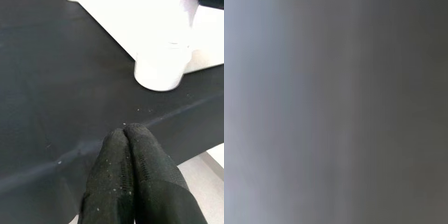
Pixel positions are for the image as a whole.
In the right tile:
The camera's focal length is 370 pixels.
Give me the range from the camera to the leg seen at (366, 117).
46 mm
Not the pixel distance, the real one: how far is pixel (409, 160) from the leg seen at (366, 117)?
8 mm
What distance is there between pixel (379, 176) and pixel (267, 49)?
22 mm
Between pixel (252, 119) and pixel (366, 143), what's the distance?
15 mm
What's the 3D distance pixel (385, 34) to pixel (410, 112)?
10 mm
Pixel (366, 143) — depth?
48 mm
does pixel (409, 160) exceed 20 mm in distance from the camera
yes
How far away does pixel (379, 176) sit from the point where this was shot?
50 mm
